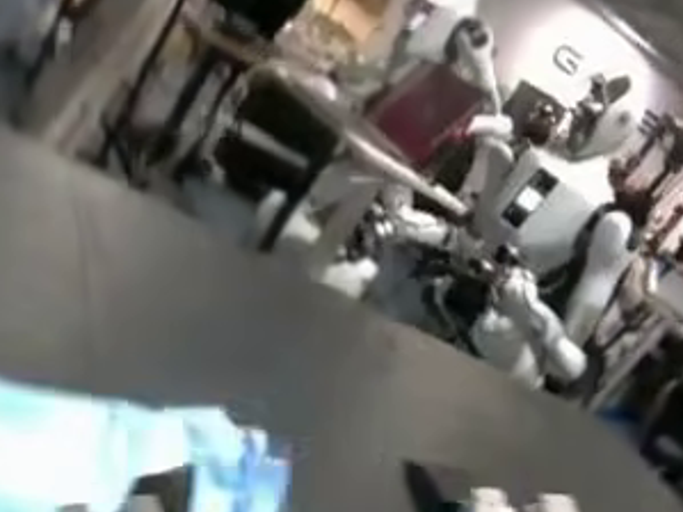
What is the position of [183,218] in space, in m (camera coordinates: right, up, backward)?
(-0.125, 0.029, -0.586)

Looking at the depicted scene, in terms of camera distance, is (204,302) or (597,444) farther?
(597,444)

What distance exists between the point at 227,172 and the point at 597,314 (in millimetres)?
2492

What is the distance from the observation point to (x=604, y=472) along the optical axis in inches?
27.64

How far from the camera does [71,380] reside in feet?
1.083

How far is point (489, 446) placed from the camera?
22.87 inches

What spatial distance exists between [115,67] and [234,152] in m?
1.619

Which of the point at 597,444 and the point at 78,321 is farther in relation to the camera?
the point at 597,444

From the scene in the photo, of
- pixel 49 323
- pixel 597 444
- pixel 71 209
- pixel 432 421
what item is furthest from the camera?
pixel 597 444

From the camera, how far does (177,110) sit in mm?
2227

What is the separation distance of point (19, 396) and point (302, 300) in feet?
1.060

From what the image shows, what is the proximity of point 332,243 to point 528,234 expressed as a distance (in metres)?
0.524

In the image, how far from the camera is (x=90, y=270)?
424 millimetres

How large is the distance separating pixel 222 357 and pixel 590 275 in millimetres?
1631

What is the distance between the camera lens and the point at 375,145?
5.766 ft

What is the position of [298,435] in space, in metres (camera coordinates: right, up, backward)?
(-0.025, -0.100, -0.415)

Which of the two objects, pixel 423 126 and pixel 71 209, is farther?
pixel 423 126

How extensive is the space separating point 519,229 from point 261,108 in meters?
2.182

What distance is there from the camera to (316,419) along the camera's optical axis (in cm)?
44.4

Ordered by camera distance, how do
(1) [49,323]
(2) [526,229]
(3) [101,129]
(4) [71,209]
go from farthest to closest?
1. (3) [101,129]
2. (2) [526,229]
3. (4) [71,209]
4. (1) [49,323]

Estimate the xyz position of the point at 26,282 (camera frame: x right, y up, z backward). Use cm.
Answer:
(-16.3, -1.3, -37.4)

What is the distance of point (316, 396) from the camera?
1.543 ft

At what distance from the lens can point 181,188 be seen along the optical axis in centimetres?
341.0
